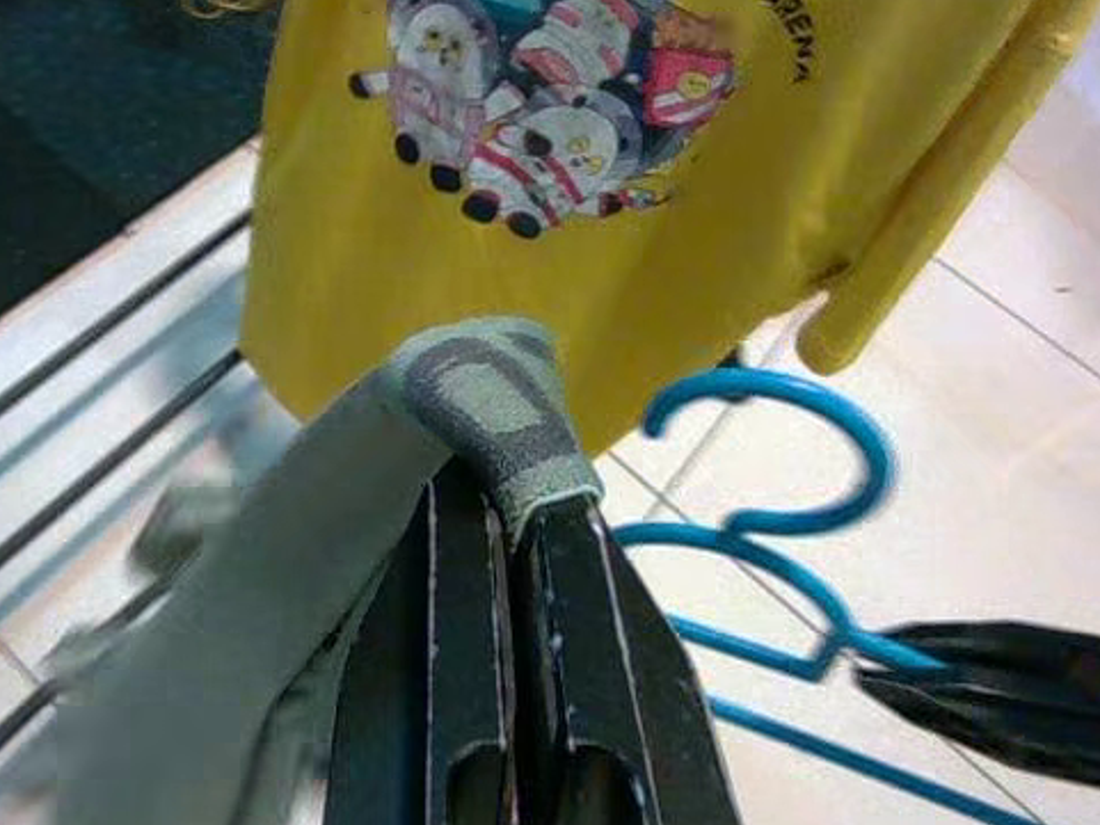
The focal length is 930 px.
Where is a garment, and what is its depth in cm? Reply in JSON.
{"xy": [664, 46], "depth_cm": 47.0}
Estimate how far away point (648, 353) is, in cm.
58.2
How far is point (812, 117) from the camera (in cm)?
45.0
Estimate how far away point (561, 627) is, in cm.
7.5
